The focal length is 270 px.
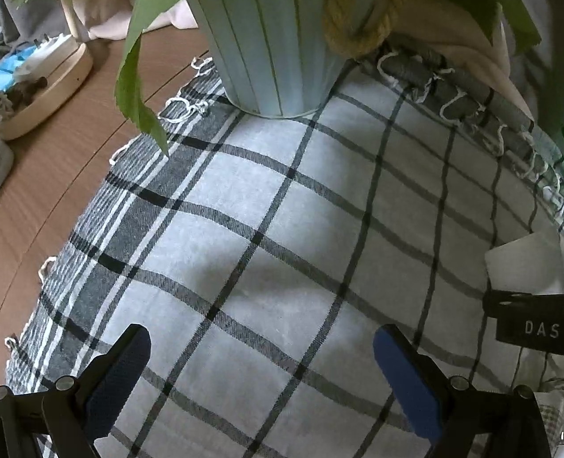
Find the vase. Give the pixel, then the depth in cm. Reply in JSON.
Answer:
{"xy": [274, 32], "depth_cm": 12.5}

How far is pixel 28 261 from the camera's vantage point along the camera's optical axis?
153 mm

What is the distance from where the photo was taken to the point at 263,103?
19.4 centimetres

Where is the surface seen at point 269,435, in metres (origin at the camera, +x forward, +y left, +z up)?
(0.121, 0.005, -0.115)

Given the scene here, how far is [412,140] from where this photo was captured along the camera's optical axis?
21.2 cm

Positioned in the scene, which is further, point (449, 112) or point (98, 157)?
point (449, 112)

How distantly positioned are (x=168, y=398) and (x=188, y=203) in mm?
125

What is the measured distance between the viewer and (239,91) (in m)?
0.190

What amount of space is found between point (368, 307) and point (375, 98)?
0.191 meters

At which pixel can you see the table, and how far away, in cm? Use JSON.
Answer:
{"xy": [57, 161], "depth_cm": 19.4}

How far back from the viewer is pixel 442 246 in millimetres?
175

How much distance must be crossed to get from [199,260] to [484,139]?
30.1cm

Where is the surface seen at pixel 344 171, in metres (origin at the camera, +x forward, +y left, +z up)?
(0.192, -0.046, 0.042)

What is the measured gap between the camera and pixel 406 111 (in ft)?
0.743

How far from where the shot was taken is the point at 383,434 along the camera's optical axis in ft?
0.403

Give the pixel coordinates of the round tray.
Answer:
(47, 80)

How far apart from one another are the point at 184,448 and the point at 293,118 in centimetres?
24.7

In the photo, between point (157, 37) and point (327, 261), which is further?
point (157, 37)

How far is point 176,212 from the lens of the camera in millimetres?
171

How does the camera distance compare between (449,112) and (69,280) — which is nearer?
(69,280)
